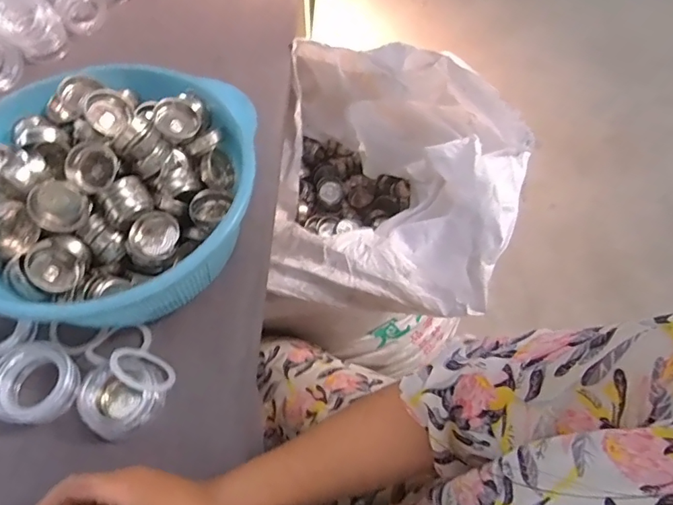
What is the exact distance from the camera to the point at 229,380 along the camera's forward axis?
0.46 m

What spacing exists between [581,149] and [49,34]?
1541 mm

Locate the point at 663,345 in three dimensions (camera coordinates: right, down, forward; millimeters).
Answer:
(167, 47, 245)

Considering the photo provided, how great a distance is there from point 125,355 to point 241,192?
0.609ft

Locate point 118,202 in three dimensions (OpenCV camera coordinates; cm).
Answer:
(-20.3, -4.7, 44.5)

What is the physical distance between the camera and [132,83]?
507mm

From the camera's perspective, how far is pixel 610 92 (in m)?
1.64

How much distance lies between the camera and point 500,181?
0.65m

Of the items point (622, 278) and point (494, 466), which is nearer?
point (494, 466)

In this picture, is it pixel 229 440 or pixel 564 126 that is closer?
pixel 229 440

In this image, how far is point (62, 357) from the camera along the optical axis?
0.45 m

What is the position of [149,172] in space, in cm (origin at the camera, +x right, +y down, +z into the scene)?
(-18.0, -7.7, 46.1)

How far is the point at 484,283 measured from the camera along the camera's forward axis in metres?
0.56

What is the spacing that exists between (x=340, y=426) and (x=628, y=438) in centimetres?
20.6

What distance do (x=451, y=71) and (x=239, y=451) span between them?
510 mm

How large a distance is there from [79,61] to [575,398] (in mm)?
774

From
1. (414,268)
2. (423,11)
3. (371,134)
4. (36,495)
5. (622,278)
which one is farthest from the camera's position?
(423,11)

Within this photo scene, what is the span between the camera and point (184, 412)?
45.0 cm

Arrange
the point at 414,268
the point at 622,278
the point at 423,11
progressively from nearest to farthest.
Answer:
the point at 414,268
the point at 622,278
the point at 423,11

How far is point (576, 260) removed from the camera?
1.31 m

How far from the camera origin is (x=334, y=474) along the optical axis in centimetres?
36.2

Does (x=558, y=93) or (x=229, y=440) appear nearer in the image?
(x=229, y=440)

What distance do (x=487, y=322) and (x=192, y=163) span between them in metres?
0.95
